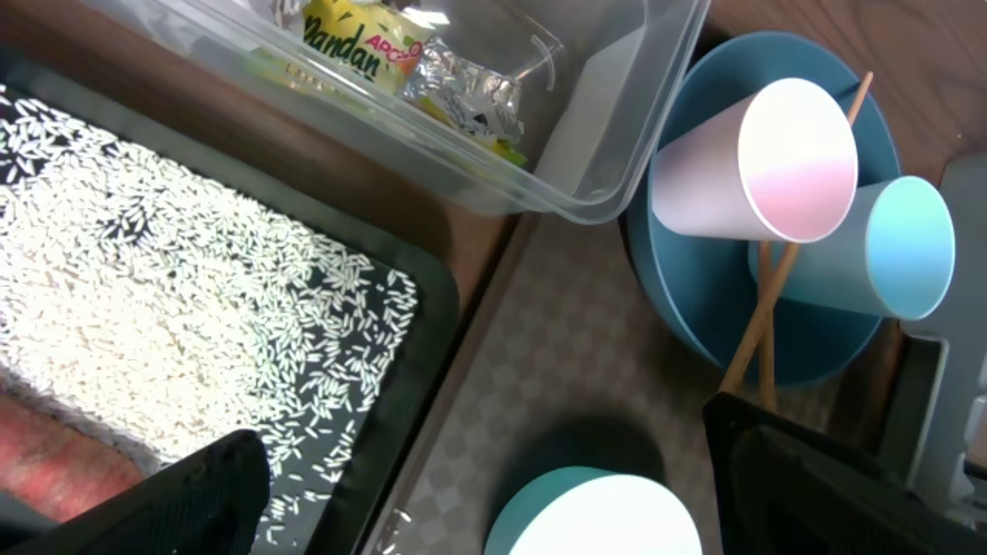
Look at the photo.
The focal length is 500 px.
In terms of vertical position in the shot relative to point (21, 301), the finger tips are further down.
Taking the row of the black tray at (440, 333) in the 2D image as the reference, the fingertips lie below it.
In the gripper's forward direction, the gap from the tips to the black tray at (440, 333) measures 0.148 m.
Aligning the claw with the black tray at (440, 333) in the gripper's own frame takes 0.029 m left and 0.066 m down.
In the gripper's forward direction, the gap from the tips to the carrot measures 0.064 m.
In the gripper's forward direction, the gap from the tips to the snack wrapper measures 0.187 m.
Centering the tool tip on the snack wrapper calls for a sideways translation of 0.059 m left.
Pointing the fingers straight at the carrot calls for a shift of 0.160 m left and 0.070 m down.
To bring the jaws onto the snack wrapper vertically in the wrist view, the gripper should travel 0.063 m up.
